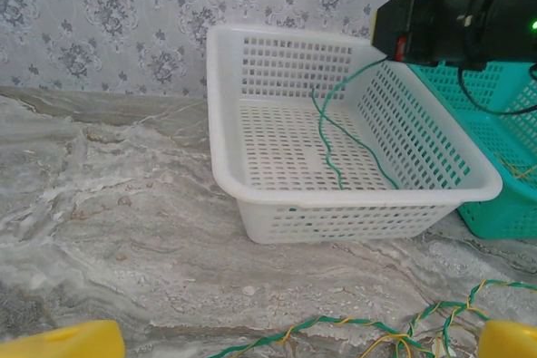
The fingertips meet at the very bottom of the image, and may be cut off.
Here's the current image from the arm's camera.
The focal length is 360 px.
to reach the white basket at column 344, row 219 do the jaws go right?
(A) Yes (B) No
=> (A) Yes
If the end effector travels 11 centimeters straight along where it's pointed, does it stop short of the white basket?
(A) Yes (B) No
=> (A) Yes
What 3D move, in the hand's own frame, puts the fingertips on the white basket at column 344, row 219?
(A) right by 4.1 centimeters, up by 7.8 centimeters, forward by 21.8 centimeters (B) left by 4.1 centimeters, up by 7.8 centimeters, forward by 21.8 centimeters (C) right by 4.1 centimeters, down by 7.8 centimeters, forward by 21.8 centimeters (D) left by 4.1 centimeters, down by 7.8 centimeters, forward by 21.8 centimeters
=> (C) right by 4.1 centimeters, down by 7.8 centimeters, forward by 21.8 centimeters
